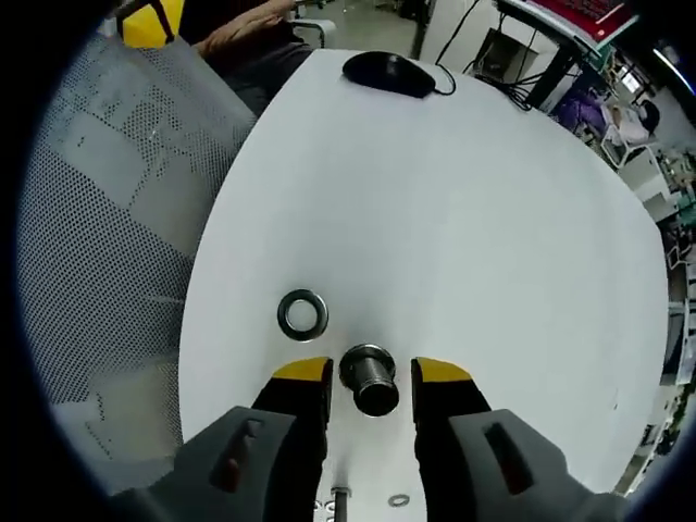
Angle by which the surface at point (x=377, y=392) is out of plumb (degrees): 85
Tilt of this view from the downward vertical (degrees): 13
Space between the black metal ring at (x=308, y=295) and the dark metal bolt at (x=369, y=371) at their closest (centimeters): 2.4
